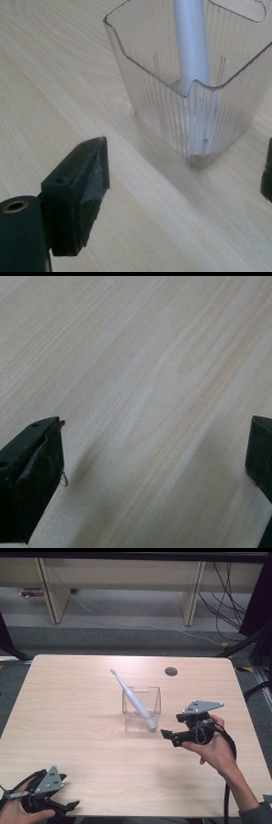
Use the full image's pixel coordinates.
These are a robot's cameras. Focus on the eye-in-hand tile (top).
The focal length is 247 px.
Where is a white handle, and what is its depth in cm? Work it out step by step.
Location: (192, 39)
Opposite edges: (178, 47), (207, 44)
Apparent span = sqrt((207 - 178)^2 + (47 - 44)^2) = 29 px
Physical span ≈ 2.1 cm
Depth = focal length * physical span / apparent span = 247 * 2.1 / 29 = 17.9 cm
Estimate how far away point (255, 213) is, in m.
0.199
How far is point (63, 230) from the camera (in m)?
0.068
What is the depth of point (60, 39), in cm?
35.4
